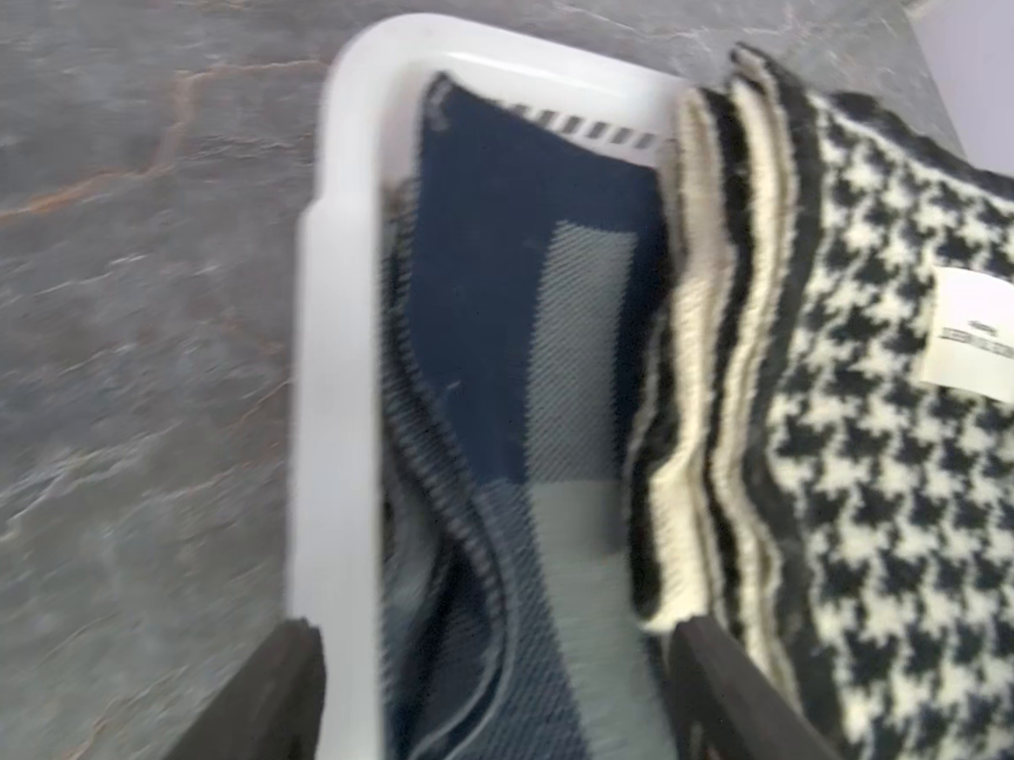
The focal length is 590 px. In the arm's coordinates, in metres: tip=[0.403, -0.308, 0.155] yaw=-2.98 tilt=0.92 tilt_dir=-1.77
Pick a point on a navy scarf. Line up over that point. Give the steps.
Navy scarf: pixel (512, 271)
Going straight down, the gripper lands at: (323, 598)
Offset right in the image ≈ 0.033 m
Offset up in the image ≈ 0.092 m
Image right, in the arm's axes = (cos(yaw), sin(yaw)) = (cos(-2.98), sin(-2.98)) = (-0.987, -0.161)
Image up, in the arm's axes = (-sin(yaw), cos(yaw)) = (0.161, -0.987)
Move = offset right × image right + offset up × image up = 0.033 × (-0.987, -0.161) + 0.092 × (0.161, -0.987) = (-0.018, -0.096) m
New position = tip + move = (0.403, -0.308) + (-0.018, -0.096) = (0.385, -0.404) m
Distance to move = √((-0.018)² + (-0.096)²) = 0.098 m
Already lined up (within 0.02 m)? 0.098 ≥ 0.02, so no
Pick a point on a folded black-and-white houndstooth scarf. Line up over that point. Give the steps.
Folded black-and-white houndstooth scarf: pixel (911, 488)
Going straight down, the gripper lands at: (323, 598)
Offset right in the image ≈ 0.180 m
Offset up in the image ≈ 0.035 m
Image right, in the arm's axes = (cos(yaw), sin(yaw)) = (cos(-2.98), sin(-2.98)) = (-0.987, -0.161)
Image up, in the arm's axes = (-sin(yaw), cos(yaw)) = (0.161, -0.987)
Move = offset right × image right + offset up × image up = 0.180 × (-0.987, -0.161) + 0.035 × (0.161, -0.987) = (-0.172, -0.064) m
New position = tip + move = (0.403, -0.308) + (-0.172, -0.064) = (0.231, -0.372) m
Distance to move = √((-0.172)² + (-0.064)²) = 0.184 m
Already lined up (within 0.02 m)? 0.184 ≥ 0.02, so no
